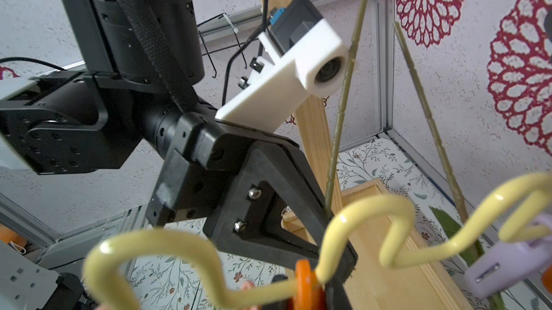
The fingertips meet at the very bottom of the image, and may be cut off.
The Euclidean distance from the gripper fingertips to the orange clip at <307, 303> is 19 millimetres.
